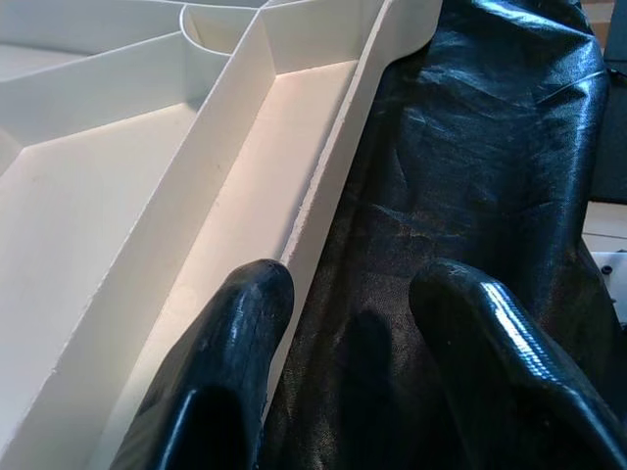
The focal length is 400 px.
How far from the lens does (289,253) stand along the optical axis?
0.124 m

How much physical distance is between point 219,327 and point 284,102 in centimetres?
15.0

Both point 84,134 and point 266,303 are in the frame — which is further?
point 84,134

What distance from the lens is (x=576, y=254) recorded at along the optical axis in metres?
0.129

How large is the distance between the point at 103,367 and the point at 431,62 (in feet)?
0.610

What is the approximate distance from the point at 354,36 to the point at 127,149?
0.414 feet

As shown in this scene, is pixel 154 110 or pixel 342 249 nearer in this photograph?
pixel 342 249

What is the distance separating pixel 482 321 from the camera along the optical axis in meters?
0.070

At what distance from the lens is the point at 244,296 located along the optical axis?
7.7 centimetres

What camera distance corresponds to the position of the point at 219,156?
17.3cm

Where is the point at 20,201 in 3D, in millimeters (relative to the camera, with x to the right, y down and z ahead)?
(-153, -16, 201)

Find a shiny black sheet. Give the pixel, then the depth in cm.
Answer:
[471,165], 15.6 cm

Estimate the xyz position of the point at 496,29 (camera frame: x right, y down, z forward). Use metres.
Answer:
(0.087, -0.099, 0.195)

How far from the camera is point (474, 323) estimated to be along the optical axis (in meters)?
0.072

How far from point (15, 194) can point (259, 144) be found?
134 millimetres

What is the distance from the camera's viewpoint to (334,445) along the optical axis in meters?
0.115

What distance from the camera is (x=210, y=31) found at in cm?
19.8

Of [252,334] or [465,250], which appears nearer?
[252,334]
